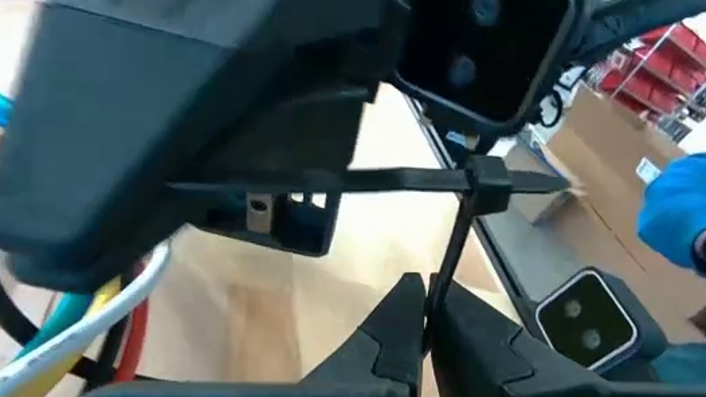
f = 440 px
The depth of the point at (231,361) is 15.3 centimetres.
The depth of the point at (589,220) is 302.4 centimetres.
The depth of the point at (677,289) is 231.3 centimetres.
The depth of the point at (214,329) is 16.0 centimetres.
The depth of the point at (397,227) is 26.8 centimetres.
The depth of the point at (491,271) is 27.7 centimetres.
